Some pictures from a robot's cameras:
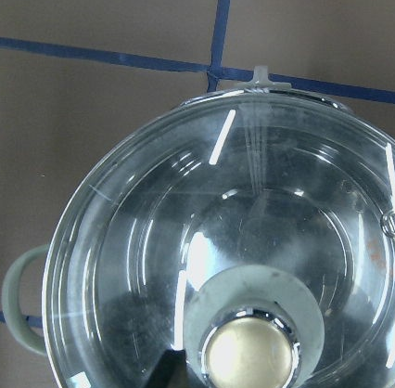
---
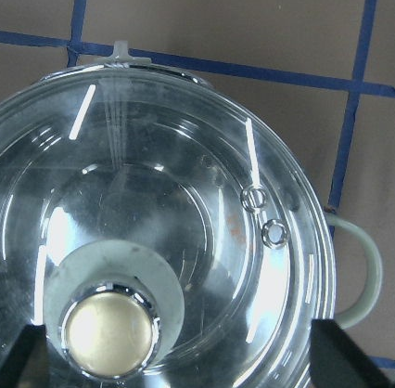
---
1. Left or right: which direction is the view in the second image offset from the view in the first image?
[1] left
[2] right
[2]
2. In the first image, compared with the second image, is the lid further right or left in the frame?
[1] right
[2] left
[1]
